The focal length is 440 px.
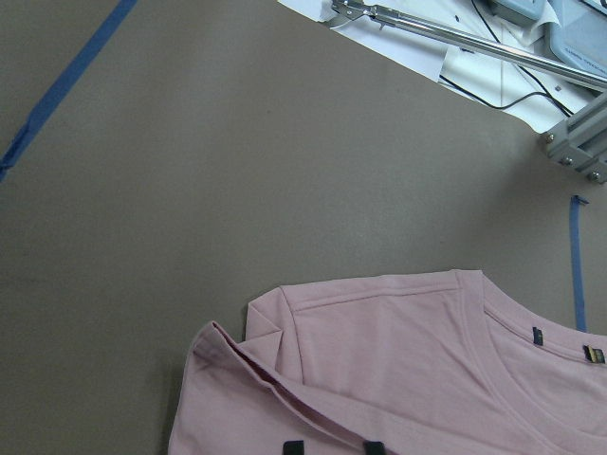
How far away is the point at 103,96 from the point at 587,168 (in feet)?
1.326

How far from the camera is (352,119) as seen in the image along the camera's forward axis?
0.343 metres

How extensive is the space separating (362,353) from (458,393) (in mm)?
68

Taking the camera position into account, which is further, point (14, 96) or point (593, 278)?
point (593, 278)

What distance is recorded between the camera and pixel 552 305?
1.093 ft

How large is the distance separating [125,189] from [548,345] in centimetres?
30.4

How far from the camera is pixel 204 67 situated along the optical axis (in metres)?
0.313

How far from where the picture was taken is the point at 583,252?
37.2cm

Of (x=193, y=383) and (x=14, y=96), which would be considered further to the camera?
(x=14, y=96)

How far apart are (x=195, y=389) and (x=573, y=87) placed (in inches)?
28.87

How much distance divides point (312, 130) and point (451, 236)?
13.0cm

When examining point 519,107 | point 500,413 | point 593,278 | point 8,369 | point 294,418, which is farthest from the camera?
point 519,107

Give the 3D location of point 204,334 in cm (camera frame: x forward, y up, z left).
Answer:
(23.5, -5.6, 5.3)

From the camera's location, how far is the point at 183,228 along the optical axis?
257mm

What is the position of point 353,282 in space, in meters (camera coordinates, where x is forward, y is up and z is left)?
(0.281, -0.034, -0.031)

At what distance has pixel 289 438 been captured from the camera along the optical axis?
228 mm

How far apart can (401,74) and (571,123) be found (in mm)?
157

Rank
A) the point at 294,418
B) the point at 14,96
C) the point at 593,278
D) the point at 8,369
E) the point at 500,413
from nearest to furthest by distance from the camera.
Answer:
the point at 8,369
the point at 294,418
the point at 14,96
the point at 500,413
the point at 593,278

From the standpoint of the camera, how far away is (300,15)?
1.224ft

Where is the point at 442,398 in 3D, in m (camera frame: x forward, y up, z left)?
(0.268, -0.102, -0.084)

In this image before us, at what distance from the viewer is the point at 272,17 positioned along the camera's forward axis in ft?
1.182

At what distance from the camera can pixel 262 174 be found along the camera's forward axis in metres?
0.292

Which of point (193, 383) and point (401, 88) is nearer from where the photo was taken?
point (193, 383)
